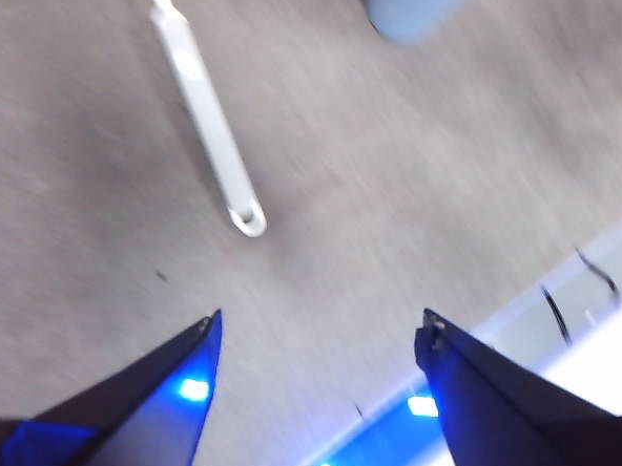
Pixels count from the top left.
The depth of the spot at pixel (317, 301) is 32.9 cm.
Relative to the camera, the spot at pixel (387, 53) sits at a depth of 38.9 cm.
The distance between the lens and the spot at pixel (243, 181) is 32.6 cm.
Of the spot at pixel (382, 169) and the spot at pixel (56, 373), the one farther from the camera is the spot at pixel (382, 169).
